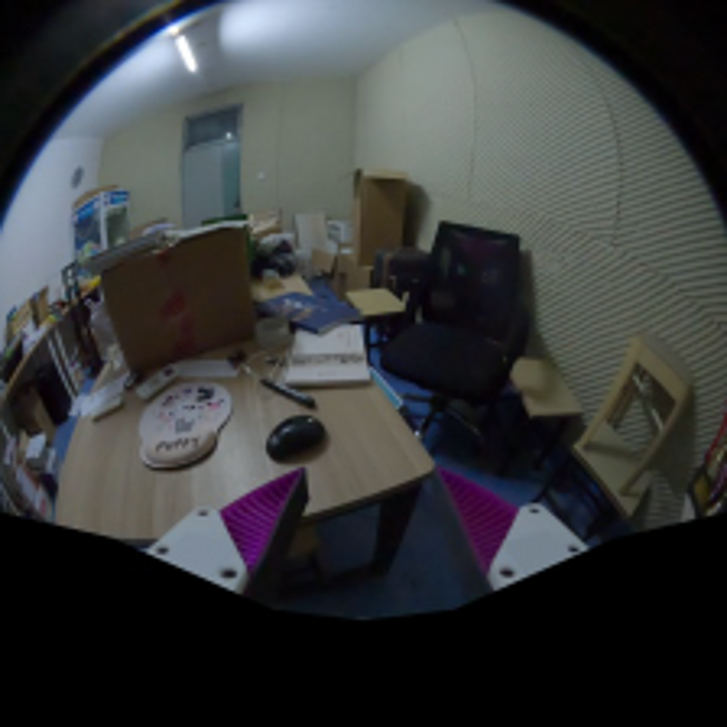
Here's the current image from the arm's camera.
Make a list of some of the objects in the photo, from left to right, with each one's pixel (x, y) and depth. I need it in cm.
1. white mouse pad: [183, 423]; 47.4 cm
2. cardboard box: [186, 300]; 60.9 cm
3. black computer mouse: [300, 433]; 43.8 cm
4. cardboard box: [322, 261]; 290.7 cm
5. white book: [339, 355]; 65.7 cm
6. cardboard box: [348, 274]; 257.0 cm
7. cardboard box: [378, 196]; 198.1 cm
8. wooden stool: [378, 306]; 169.2 cm
9. black office chair: [472, 329]; 141.5 cm

